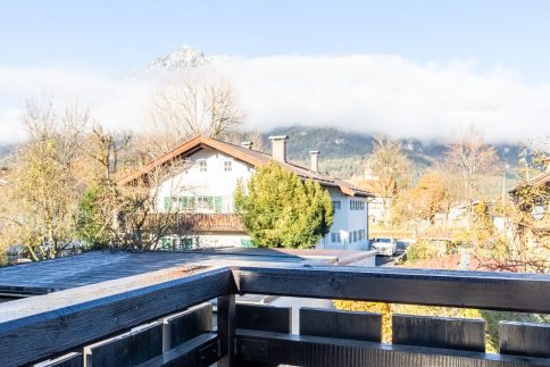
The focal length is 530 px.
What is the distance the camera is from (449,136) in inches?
1089

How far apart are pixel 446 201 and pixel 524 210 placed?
73.3ft

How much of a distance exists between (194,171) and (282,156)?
4035 mm

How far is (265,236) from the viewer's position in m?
16.1

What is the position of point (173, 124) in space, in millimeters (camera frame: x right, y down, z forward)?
(-4529, -2609, 24191)

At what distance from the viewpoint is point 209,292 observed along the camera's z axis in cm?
118

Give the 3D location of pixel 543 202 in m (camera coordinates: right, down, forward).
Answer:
(4.23, 0.31, 8.11)

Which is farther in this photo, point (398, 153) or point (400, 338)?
point (398, 153)

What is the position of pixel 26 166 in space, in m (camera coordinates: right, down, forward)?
(-6.31, -0.41, 13.85)

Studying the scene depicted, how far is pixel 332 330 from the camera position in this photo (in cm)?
118

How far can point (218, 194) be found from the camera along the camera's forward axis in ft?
65.8

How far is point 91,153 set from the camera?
15360mm

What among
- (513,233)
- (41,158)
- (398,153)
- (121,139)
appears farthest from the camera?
(398,153)

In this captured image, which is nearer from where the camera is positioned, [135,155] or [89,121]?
[89,121]

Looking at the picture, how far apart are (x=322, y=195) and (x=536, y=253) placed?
8999 millimetres

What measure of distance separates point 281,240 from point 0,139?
250 feet

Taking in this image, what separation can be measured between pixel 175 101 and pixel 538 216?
1897 cm

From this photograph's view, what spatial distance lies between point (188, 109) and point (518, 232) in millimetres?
18459

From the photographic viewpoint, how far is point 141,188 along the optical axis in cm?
1512

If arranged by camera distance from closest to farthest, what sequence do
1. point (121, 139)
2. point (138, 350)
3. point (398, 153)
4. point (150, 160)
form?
point (138, 350) < point (121, 139) < point (150, 160) < point (398, 153)

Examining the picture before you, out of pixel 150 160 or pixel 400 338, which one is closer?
pixel 400 338

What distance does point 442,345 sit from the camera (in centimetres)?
108

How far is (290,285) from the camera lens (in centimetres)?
120
